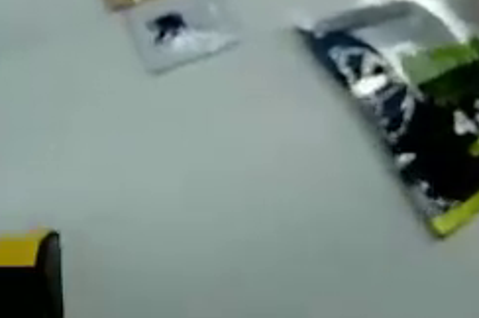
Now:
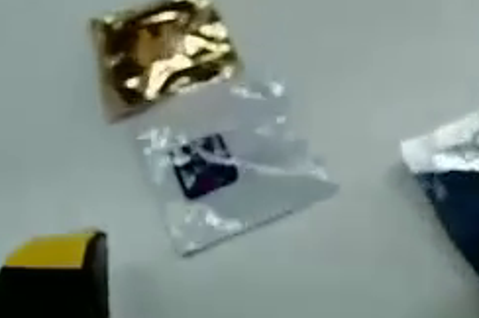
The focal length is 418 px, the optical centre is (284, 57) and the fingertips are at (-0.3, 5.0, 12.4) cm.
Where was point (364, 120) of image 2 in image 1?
[277, 9]
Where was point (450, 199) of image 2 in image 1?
[323, 48]
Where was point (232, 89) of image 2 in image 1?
out of view
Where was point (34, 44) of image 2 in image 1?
out of view
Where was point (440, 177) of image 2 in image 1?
[319, 34]
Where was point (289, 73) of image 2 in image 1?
out of view
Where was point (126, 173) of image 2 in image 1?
[116, 39]
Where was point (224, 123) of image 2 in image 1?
[181, 8]
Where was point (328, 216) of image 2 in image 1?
[244, 52]
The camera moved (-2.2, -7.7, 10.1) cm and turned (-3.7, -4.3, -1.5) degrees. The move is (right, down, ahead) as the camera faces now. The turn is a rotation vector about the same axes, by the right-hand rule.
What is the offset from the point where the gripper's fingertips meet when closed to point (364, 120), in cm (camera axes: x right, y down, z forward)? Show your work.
In image 1: (277, 9)
Lens distortion: small
With the camera's turn undone = (277, 9) rotated by (3.7, 4.3, 1.5) degrees = (310, -18)
Shift in y = -18 - 120 = -138 px
Pixels from centre = -18 - 57 = -75 px
Depth = (focal length * move down - pixels from centre * move ahead) / shift = (418 * (-7.7) - (-75) * 10.1) / (-138) = (-3218.6 - (-757.5)) / (-138) = -2461.1 / (-138) = 17.8 cm
Right of the camera = (x - centre x) * depth / focal length = (364 - 284) * 17.8 / 418 = 3.4 cm
Down from the camera = (y - centre y) * depth / focal length = (120 - 57) * 17.8 / 418 = 2.7 cm
From the fingertips = (right, down, depth) - fingertips = (3.4, 2.7, 17.8) - (-0.3, 5.0, 12.4) = (3.7, -2.3, 5.4) cm
Between the fingers? no
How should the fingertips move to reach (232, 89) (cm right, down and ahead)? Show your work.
In image 1: out of view, so can't triangulate
Depth by eye ~ 17.8 cm
Right of the camera = (x - centre x) * depth / focal length = (232 - 284) * 17.8 / 418 = -2.2 cm
Down from the camera = (y - centre y) * depth / focal length = (89 - 57) * 17.8 / 418 = 1.4 cm
From the fingertips = (right, down, depth) - fingertips = (-2.2, 1.4, 17.8) - (-0.3, 5.0, 12.4) = (-1.9, -3.6, 5.4) cm
Between the fingers? no
